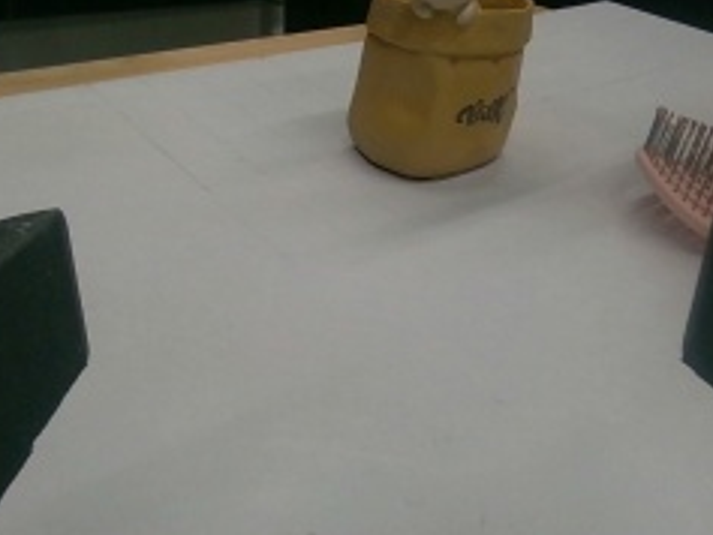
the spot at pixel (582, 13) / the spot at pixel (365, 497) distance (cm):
59.1
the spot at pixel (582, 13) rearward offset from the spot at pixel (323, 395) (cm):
43.2
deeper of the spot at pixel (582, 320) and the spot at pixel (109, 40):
spot at pixel (109, 40)
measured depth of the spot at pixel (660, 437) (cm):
19.2
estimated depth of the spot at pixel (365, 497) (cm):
16.7
